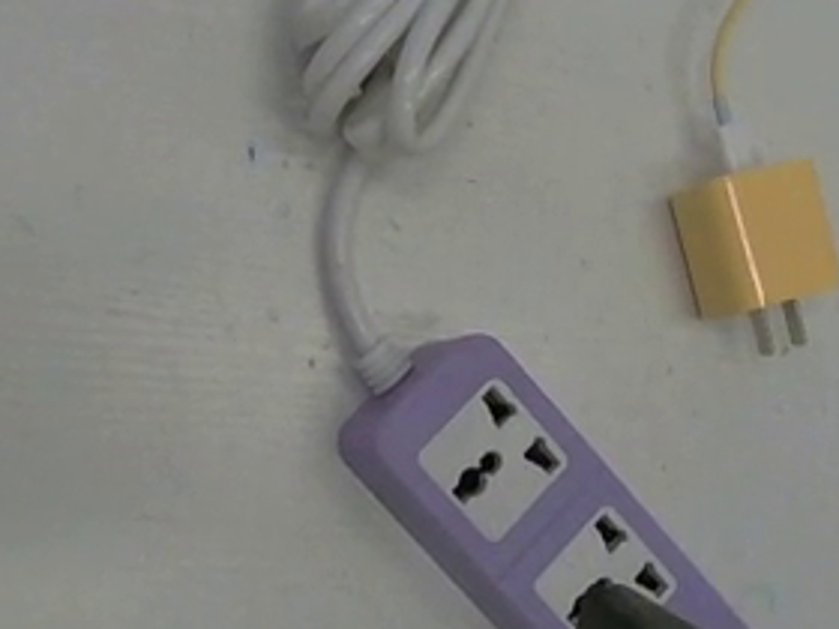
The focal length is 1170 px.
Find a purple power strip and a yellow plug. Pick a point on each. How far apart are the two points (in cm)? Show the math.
Purple power strip: at (513, 504), depth ~ 32.4 cm
Yellow plug: at (753, 226), depth ~ 35.3 cm
Gap in the image plane ~ 11.3 cm
Depth gap = 35.3 - 32.4 = 2.9 cm
Straight-line distance = sqrt(gap in the image plane**2 + depth gap**2) = sqrt(11.3**2 + 2.9**2) = 11.7 cm
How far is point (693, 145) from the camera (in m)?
0.38
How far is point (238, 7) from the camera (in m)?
0.34
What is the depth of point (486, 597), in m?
0.33
